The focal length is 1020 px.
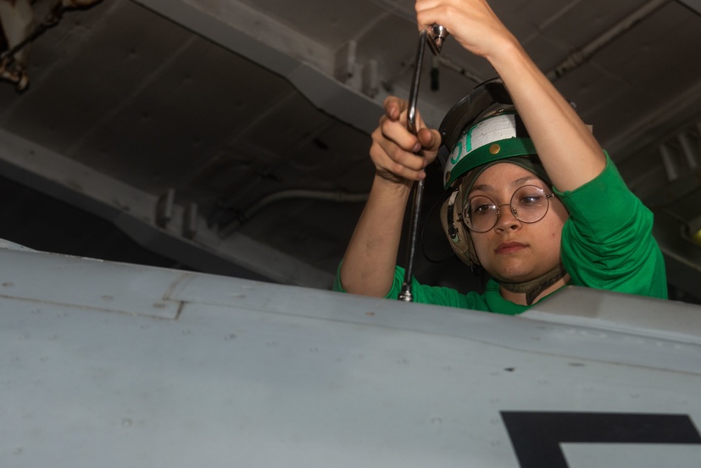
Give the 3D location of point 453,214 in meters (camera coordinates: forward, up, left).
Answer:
(2.82, 0.05, -0.28)

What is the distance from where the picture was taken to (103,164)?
25.0 feet

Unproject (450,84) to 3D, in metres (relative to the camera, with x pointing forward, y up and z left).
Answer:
(6.82, 1.00, -0.67)

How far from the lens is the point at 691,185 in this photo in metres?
7.49

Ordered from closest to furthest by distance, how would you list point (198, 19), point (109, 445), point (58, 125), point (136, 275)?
point (109, 445) → point (136, 275) → point (198, 19) → point (58, 125)

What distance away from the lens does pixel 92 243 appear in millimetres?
8300

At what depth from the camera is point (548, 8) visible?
240 inches

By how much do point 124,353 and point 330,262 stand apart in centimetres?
743

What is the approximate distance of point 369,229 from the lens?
2.50 meters

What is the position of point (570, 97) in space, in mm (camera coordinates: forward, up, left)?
(6876, 912, -1478)

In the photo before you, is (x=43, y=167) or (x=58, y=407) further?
(x=43, y=167)

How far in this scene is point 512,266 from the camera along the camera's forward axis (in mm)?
2528

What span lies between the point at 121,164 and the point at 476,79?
2766 mm

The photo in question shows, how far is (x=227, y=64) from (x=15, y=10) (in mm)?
1345

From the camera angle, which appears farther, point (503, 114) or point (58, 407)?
point (503, 114)

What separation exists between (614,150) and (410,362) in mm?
6171

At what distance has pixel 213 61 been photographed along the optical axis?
6.64 metres

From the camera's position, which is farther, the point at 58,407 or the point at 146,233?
the point at 146,233

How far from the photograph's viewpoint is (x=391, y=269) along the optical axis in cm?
252

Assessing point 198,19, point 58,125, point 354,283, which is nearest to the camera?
point 354,283

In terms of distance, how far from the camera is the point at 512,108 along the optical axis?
2705mm

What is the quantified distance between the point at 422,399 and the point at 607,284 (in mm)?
952

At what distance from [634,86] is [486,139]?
4.53m
